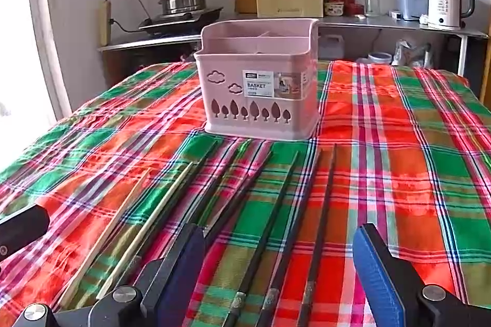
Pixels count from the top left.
Measured from the camera, the dark chopstick at pixel (271, 302) is 20.1cm away.
In the real scene, the pale wooden chopstick at pixel (131, 199) and the dark chopstick at pixel (271, 302) are separated by 19.1cm, point to point.
Between the pale wooden chopstick at pixel (131, 199) and the pink basket at pixel (256, 67), the one that comes first in depth is the pale wooden chopstick.
For the pink basket at pixel (256, 67), the width is 14.8cm.
